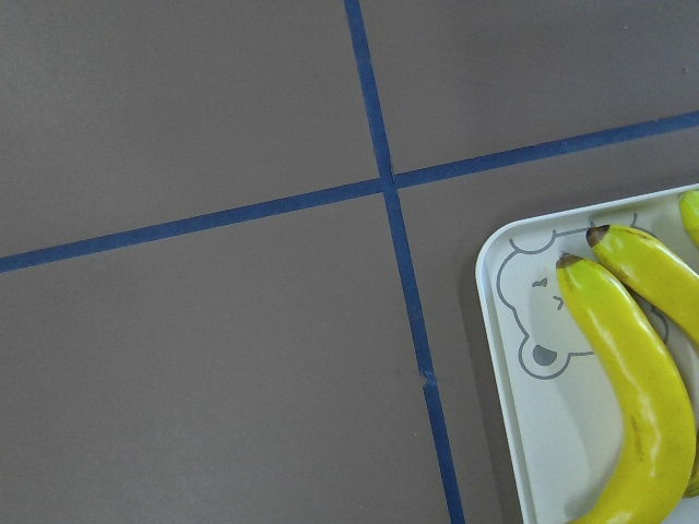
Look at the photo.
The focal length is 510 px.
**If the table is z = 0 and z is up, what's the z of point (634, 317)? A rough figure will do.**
30 millimeters

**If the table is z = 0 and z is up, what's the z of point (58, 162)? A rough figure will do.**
0 millimeters

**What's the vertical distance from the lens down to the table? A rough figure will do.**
342 millimeters

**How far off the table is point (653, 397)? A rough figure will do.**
31 millimeters

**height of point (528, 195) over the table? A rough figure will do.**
0 millimeters

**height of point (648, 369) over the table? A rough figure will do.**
31 millimeters

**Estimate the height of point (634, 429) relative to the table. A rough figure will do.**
25 millimeters

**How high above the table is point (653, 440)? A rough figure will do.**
31 millimeters

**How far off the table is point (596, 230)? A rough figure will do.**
16 millimeters

